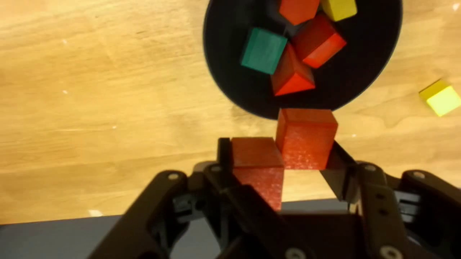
### Hey, how wide's the dark green block @ column 264, row 51? (Unit: centimeters) A rough figure will do. Say it as you would aloud.
Four centimetres

### Between the dark green block @ column 264, row 51 and the black bowl @ column 371, row 64, how far is it? (Unit: centimeters) A rough figure will do. Say it as you would aloud.
Eleven centimetres

### Depth estimate for the black bowl @ column 371, row 64, please. (Unit: centimeters) A rough figure will do. Say it as you would aloud.
Twenty-six centimetres

### distance camera the dark green block @ column 264, row 51
(Unit: centimeters) A rough figure will do. Say it as you would aloud.
Twenty-seven centimetres

